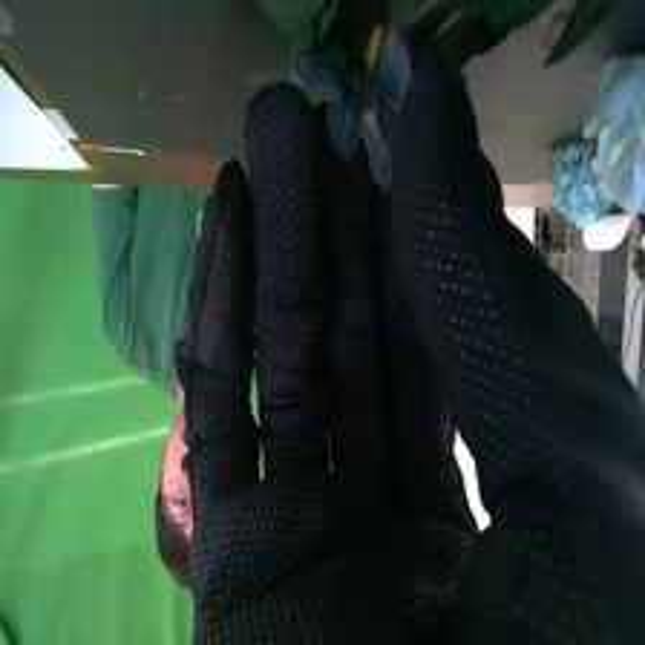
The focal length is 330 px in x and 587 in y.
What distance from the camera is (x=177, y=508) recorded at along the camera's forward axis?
642 mm

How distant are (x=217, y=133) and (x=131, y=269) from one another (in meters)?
0.57

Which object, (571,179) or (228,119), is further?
(571,179)

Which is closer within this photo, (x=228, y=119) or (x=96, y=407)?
(x=228, y=119)

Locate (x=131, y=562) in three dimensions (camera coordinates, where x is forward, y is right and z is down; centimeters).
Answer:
(118.3, -71.4, 50.1)

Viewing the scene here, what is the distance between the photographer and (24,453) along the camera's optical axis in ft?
3.33

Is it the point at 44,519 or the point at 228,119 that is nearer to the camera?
the point at 228,119

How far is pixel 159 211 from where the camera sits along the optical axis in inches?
25.63

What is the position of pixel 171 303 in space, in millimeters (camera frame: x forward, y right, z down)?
(650, -310, -19)

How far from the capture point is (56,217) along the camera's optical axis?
1.02 meters

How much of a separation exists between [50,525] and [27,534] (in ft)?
0.19

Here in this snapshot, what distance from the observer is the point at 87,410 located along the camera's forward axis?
1.07 m

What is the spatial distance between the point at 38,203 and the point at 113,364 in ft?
1.15

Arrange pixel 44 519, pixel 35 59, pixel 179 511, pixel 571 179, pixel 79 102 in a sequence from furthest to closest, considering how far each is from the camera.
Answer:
pixel 44 519 → pixel 179 511 → pixel 571 179 → pixel 79 102 → pixel 35 59

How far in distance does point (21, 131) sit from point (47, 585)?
1.28m

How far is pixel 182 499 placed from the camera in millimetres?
643

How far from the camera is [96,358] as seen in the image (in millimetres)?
1074

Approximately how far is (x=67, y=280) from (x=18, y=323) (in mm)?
148

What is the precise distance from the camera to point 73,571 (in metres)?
1.09

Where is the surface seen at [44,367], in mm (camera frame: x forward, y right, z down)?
(1023, -892, 84)

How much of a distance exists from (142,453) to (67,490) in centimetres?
22.4

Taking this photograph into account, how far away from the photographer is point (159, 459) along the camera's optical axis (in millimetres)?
1186

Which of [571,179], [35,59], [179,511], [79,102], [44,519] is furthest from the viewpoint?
[44,519]
